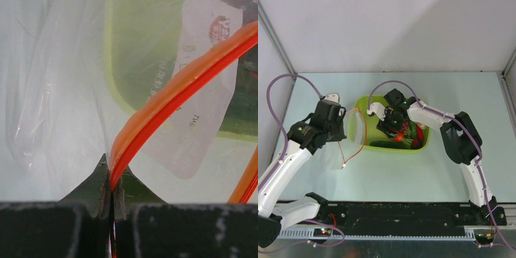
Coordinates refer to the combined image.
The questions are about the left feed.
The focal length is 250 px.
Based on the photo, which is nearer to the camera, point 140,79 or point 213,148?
point 140,79

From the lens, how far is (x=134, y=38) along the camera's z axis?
1.068ft

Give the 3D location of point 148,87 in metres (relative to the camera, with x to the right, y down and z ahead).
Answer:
(0.025, -0.056, 0.334)

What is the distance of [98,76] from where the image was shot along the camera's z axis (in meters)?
0.328

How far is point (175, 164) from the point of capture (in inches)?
14.19

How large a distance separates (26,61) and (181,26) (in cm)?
21.0

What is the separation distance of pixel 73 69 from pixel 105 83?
1.85 inches

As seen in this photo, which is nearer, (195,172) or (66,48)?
(66,48)

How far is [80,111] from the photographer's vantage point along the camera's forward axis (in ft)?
1.091

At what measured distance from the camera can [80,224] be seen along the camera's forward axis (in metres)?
0.034

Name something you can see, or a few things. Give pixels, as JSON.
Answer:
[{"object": "clear zip-top bag", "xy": [54, 98]}]

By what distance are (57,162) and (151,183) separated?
0.137 metres

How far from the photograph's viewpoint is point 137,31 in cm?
32.5

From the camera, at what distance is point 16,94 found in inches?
12.53

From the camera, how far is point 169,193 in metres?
0.367

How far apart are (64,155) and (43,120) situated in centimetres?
5.6

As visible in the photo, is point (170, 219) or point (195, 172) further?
point (195, 172)

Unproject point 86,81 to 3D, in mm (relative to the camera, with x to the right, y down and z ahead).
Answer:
(-58, -64, 328)
